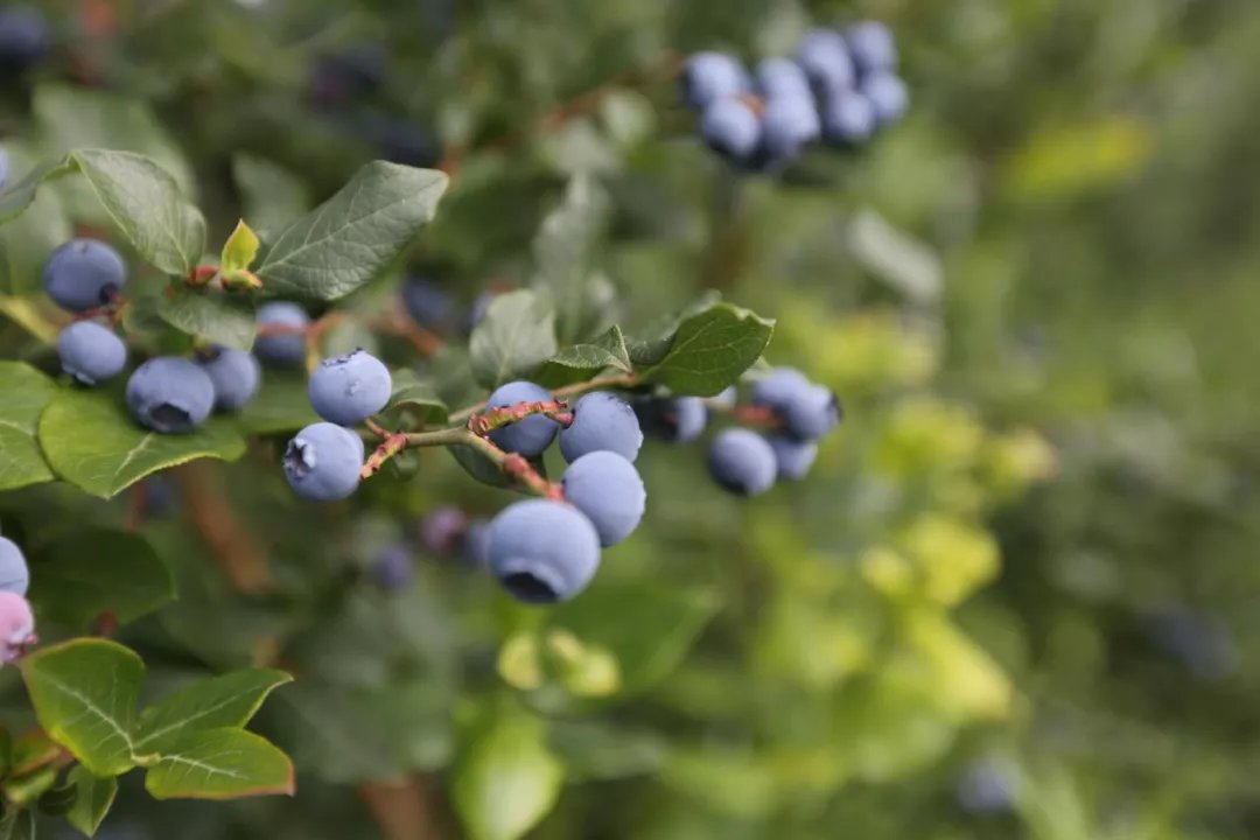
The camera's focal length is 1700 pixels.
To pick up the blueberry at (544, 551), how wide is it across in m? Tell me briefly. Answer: Around 0.016 m, I'd say.
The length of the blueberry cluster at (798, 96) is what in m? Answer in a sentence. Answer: I make the blueberry cluster at (798, 96) about 0.045 m.
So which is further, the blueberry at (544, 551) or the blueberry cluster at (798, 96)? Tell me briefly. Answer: The blueberry cluster, by depth.
